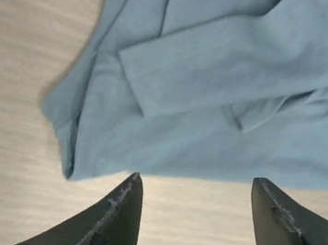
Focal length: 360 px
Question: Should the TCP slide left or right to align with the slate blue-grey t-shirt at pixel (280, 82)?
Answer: right

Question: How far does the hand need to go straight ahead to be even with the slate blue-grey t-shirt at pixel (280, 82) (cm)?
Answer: 18cm

